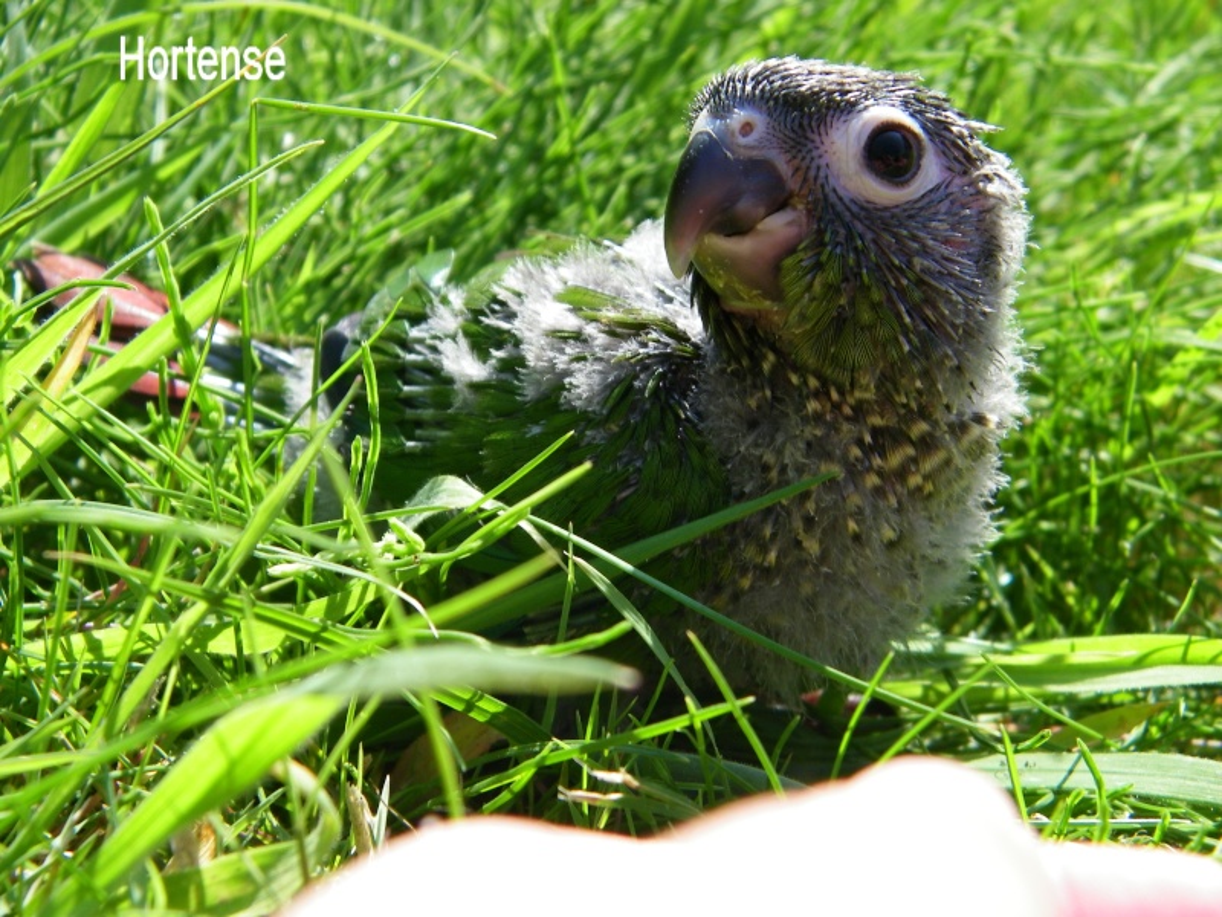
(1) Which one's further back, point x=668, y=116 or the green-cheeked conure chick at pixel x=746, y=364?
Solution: point x=668, y=116
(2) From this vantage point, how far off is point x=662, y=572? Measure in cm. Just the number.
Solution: 15.2
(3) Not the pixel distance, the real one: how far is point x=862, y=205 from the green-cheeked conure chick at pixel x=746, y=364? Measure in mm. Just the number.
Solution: 17
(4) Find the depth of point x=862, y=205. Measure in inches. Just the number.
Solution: 6.0
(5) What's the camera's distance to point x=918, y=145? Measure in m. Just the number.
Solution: 0.155
